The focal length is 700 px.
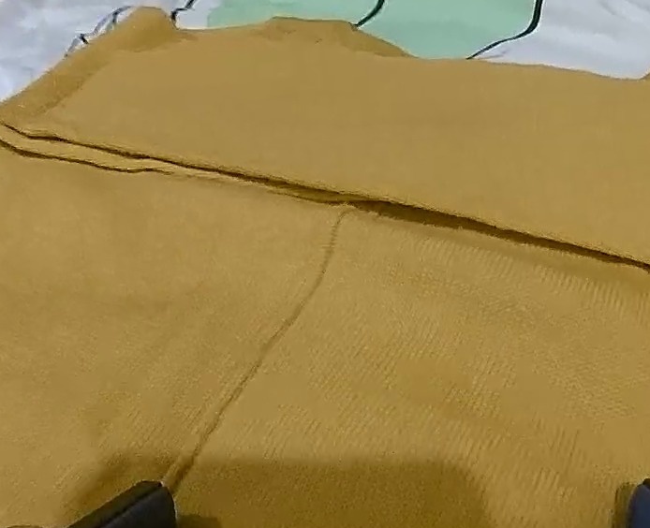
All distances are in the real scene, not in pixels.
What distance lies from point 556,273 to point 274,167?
0.105 metres

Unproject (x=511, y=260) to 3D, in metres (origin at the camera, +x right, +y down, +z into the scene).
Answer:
(0.051, -0.001, 0.187)

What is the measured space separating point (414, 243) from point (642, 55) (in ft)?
0.636

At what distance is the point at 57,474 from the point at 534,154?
6.97 inches

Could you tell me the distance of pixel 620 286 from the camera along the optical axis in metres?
0.174

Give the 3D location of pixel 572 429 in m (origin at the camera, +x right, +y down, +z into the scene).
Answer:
(0.054, 0.036, 0.145)

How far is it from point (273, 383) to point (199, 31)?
0.301 m

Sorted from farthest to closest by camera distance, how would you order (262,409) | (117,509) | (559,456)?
(262,409) → (559,456) → (117,509)

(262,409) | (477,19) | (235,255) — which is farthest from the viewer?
(477,19)

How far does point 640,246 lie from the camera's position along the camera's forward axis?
182 millimetres

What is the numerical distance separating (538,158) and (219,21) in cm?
27.0

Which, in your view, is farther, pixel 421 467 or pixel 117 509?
pixel 421 467

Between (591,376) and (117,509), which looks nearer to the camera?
(117,509)

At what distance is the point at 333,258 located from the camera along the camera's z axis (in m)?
0.200

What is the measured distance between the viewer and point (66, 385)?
0.585 feet

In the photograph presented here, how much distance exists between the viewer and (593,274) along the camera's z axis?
17.9 centimetres

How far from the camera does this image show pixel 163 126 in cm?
28.6

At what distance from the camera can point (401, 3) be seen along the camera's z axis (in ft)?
1.298

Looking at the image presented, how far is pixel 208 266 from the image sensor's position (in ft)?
0.688

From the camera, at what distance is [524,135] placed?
0.240 m

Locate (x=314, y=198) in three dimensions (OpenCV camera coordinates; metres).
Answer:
(-0.004, -0.021, 0.226)

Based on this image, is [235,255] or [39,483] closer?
[39,483]

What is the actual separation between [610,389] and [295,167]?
0.432 ft
